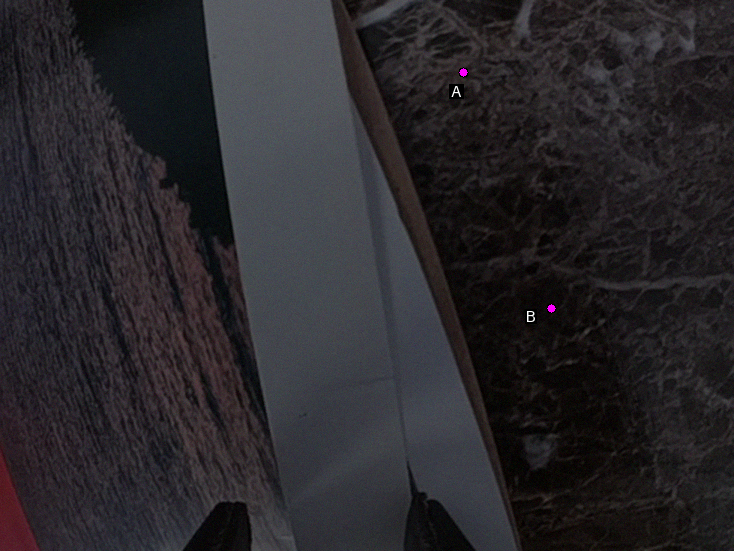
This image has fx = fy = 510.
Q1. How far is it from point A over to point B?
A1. 50 mm

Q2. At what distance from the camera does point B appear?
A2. 95 mm

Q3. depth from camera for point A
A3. 98 mm

